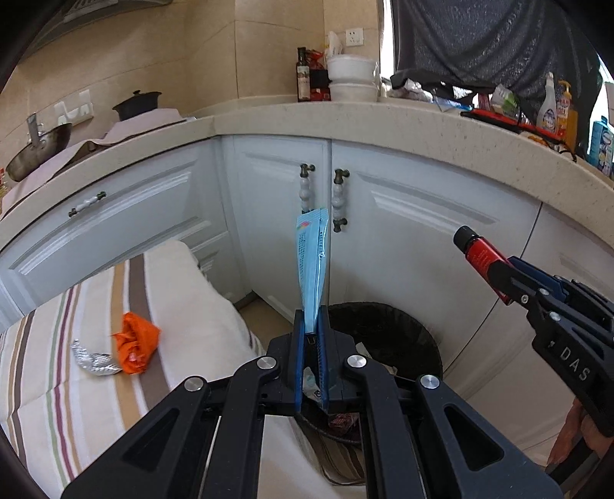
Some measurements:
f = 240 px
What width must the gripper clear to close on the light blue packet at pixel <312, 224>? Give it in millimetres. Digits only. 16
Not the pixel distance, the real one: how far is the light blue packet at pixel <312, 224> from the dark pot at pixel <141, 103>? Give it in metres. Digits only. 0.847
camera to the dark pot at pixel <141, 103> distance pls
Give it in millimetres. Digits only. 513
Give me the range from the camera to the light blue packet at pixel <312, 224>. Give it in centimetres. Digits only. 15.1
